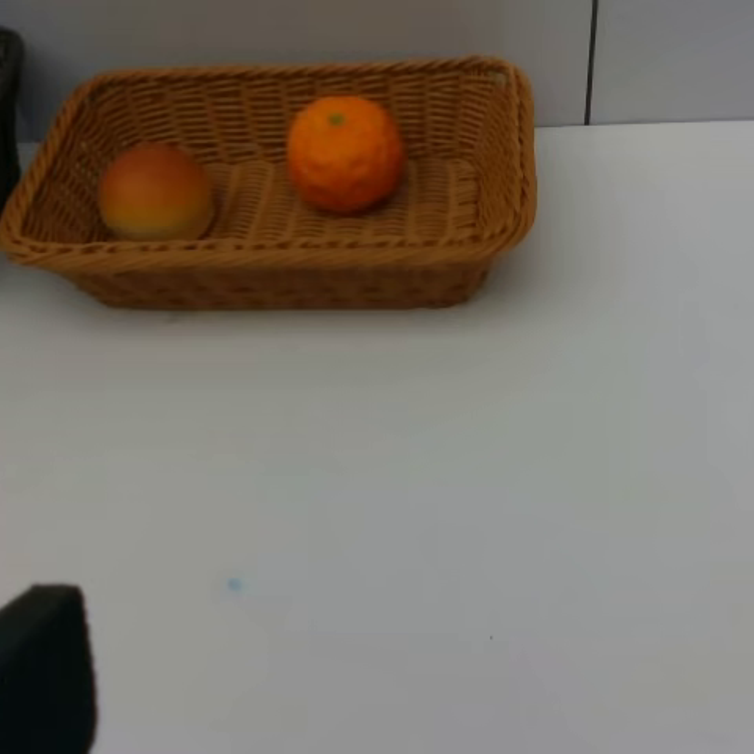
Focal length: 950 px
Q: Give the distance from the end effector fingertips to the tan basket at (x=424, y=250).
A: Around 381 mm
